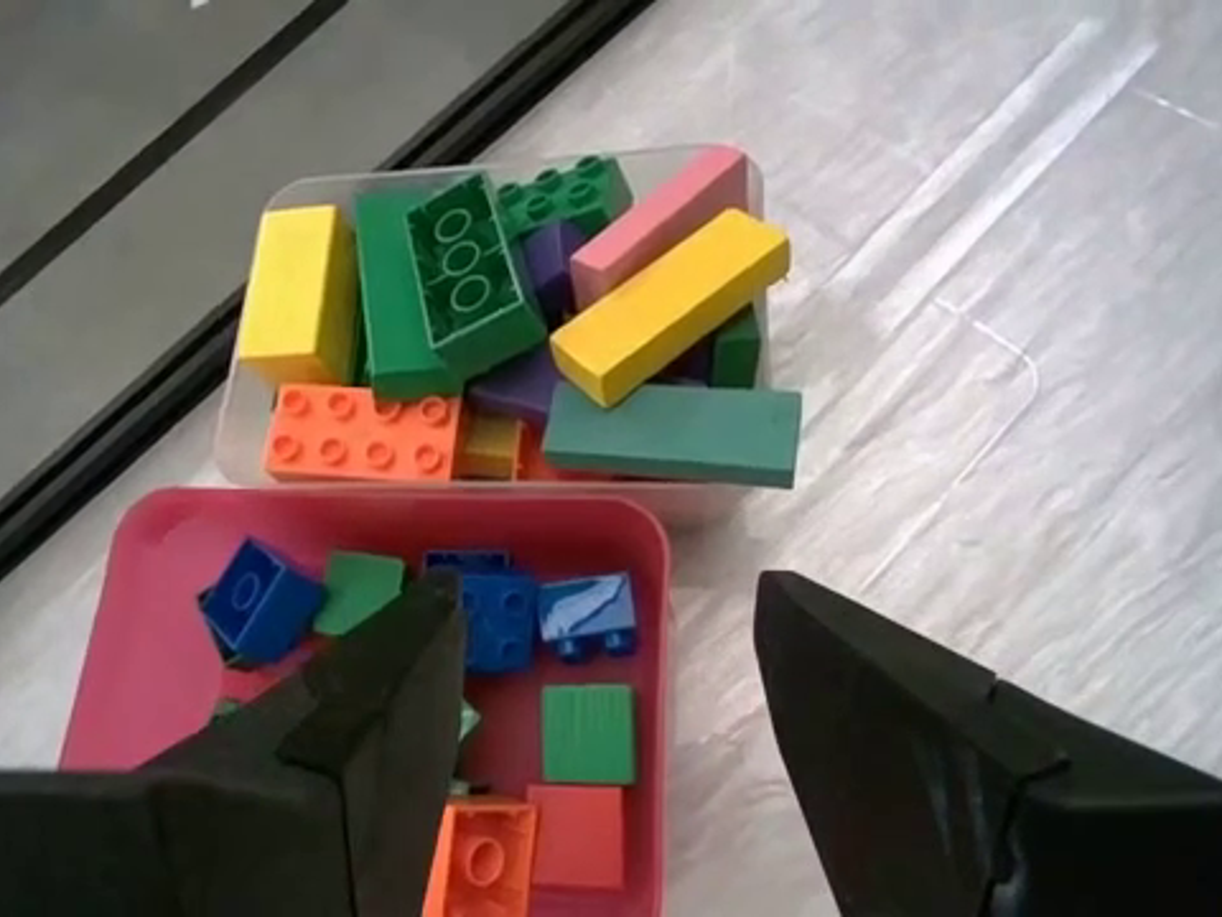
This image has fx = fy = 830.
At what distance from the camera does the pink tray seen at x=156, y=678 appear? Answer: 286 mm, roughly.
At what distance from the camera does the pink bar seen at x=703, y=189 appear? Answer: 268 mm, roughly.
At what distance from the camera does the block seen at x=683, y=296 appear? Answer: 244 mm, roughly.
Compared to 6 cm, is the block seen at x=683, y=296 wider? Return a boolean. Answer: False
